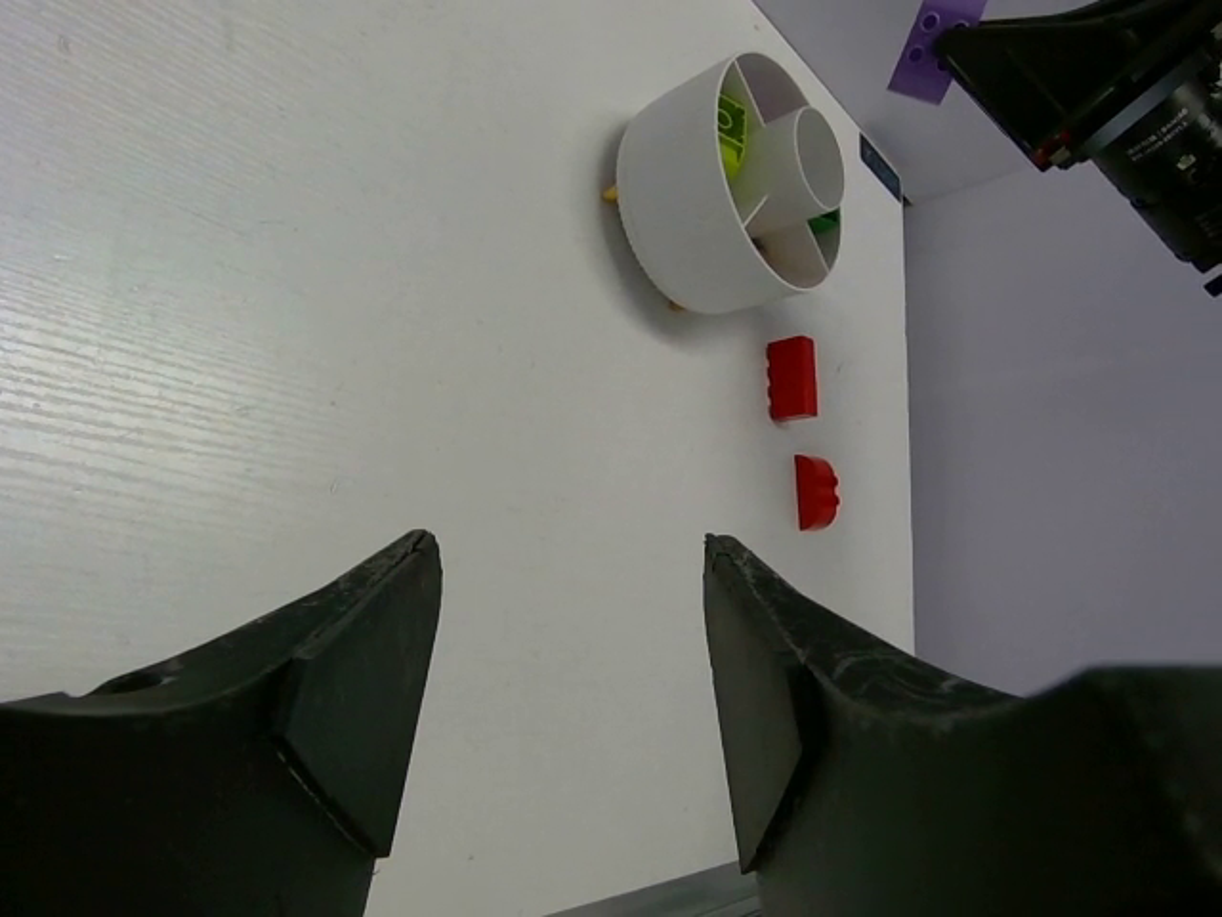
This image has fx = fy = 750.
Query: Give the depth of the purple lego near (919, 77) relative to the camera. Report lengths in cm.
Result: About 41.4 cm.
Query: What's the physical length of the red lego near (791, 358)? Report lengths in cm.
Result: About 6.5 cm.
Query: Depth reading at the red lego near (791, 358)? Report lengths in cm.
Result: About 59.6 cm.
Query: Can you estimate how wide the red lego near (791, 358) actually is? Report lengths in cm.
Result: About 3.7 cm.
